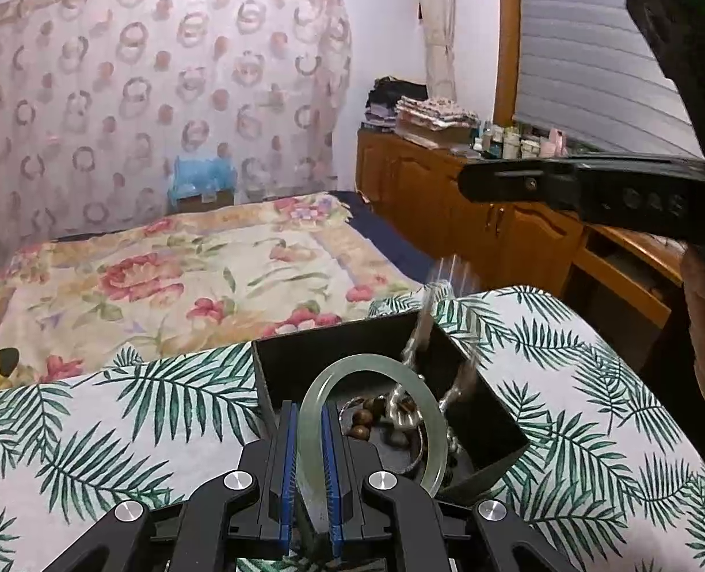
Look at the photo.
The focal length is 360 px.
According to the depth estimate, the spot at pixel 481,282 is 151 cm from the camera.
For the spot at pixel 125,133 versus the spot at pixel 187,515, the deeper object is the spot at pixel 125,133.
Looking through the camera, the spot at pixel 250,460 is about 8 cm away.
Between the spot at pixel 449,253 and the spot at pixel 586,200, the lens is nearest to the spot at pixel 586,200.
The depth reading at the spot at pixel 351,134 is 211 cm.
